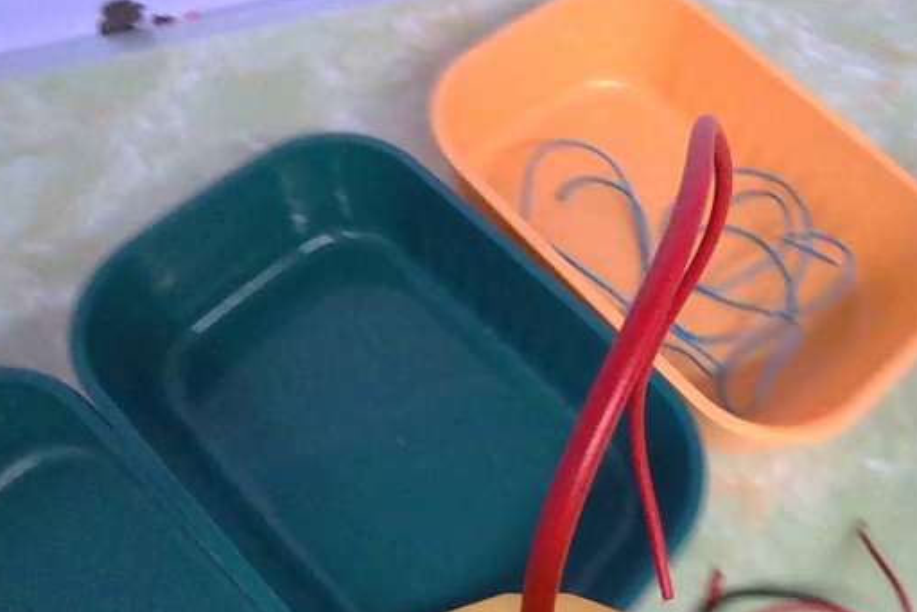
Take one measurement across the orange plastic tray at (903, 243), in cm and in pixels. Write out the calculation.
Physical size: about 24.6 cm
Opposite edges: (524, 15), (889, 388)
Size in pixels = sqrt((889 - 524)^2 + (388 - 15)^2) = 522 px
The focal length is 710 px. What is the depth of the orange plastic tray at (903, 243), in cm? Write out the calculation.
Depth = focal length * physical size / size in pixels = 710 * 24.6 / 522 = 33.5 cm
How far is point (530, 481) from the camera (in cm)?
32.5
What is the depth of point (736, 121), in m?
0.38
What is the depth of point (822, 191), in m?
0.37
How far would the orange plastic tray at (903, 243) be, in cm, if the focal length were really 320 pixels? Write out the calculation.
Depth = focal length * physical size / size in pixels = 320 * 24.6 / 522 = 15.1 cm
